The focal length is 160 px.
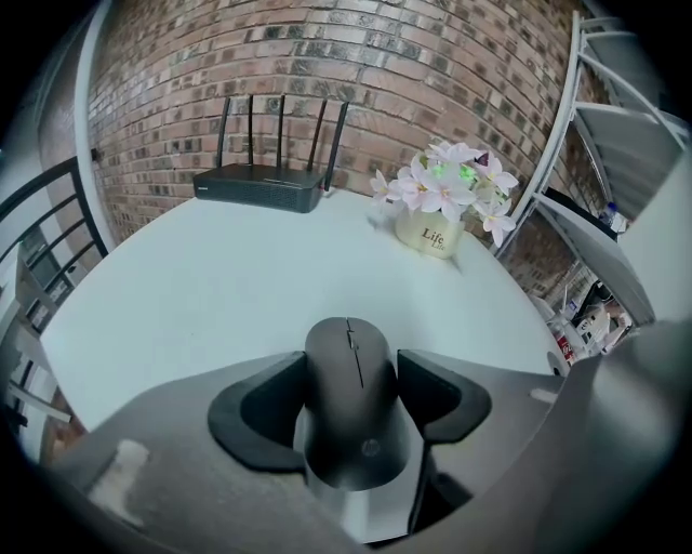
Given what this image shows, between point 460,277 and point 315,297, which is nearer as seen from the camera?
point 315,297

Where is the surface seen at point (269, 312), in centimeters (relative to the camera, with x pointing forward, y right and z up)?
(12.5, -6.5, -3.3)

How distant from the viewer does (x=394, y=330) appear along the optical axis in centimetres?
14.2

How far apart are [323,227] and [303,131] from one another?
1.143 ft

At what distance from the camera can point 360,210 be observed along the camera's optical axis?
0.36m

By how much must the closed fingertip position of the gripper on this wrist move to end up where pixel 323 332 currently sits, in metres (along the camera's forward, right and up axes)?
(0.004, -0.026, 0.009)

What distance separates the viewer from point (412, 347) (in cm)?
13.2

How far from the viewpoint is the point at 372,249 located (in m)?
0.24

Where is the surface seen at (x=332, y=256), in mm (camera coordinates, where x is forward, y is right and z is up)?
(202, -20, 18)

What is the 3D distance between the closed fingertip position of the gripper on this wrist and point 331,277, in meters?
0.08

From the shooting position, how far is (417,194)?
0.675 feet

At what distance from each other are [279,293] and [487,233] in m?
0.73

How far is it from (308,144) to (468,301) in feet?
1.73

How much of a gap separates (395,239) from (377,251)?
67 mm

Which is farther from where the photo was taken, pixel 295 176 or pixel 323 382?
pixel 295 176

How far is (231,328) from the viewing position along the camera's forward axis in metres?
0.10

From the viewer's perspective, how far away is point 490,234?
0.52 metres

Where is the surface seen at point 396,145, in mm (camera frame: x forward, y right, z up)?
(379, 131, 351)

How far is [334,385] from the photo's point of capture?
9.4cm

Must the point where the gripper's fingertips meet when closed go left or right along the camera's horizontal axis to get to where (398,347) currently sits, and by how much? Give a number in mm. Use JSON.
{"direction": "right", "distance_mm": 34}

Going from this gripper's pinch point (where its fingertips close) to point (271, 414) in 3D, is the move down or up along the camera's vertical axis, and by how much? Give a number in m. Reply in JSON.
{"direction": "down", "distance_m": 0.025}

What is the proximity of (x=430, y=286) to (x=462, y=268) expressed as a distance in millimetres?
126

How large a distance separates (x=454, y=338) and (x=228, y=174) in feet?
1.44

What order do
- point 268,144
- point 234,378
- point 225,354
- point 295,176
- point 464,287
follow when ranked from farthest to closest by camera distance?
point 268,144, point 295,176, point 464,287, point 225,354, point 234,378

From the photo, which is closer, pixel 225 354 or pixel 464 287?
pixel 225 354

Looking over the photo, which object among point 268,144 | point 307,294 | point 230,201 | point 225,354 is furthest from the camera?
point 268,144

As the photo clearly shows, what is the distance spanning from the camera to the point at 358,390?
0.09 m
